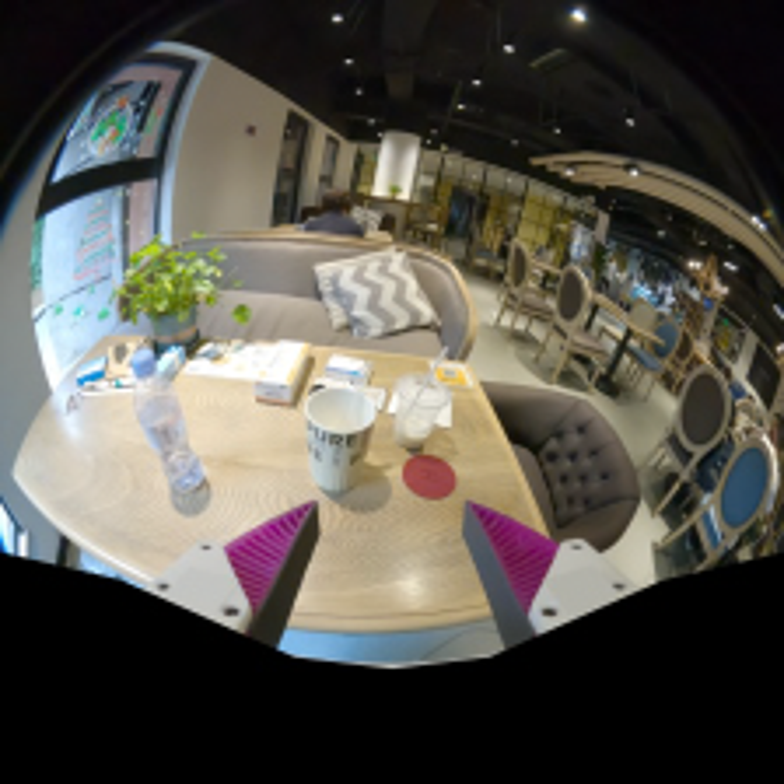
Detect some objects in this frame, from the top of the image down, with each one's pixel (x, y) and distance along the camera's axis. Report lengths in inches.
gray sofa: [274, 274], 57.8 in
gray chevron pillow: [323, 274], 55.8 in
green potted plant: [162, 281], 19.5 in
gray chevron pillow: [379, 299], 51.7 in
small white box: [281, 376], 21.3 in
clear drinking glass: [421, 397], 19.3 in
clear plastic bottle: [159, 414], 10.9 in
white paper cup: [337, 425], 16.9 in
red round coaster: [428, 477], 18.8 in
gray tufted armchair: [582, 477], 29.2 in

